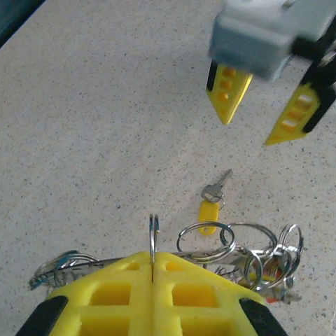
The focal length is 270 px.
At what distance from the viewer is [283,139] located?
0.226 metres

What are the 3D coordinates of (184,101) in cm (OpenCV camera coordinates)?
(2.4, -10.0, 41.6)

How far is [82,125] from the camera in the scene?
16.61 inches

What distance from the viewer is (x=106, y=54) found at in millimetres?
489

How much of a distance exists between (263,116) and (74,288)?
370 mm

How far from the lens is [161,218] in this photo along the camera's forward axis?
33.8cm

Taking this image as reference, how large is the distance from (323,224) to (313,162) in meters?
0.078

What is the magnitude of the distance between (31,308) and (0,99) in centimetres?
36.9

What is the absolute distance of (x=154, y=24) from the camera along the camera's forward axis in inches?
20.05

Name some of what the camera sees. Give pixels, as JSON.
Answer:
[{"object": "keyring", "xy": [152, 234]}]

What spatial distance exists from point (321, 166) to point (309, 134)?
0.047 meters

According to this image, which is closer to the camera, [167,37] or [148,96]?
[148,96]

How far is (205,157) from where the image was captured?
369 millimetres

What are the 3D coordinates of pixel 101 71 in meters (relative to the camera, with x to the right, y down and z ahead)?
(-0.117, -0.171, 0.472)

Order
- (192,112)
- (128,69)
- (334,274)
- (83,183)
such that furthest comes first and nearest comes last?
1. (128,69)
2. (192,112)
3. (83,183)
4. (334,274)

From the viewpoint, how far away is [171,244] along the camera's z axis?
0.322 meters

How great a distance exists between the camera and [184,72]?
0.443 metres

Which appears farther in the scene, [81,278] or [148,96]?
[148,96]
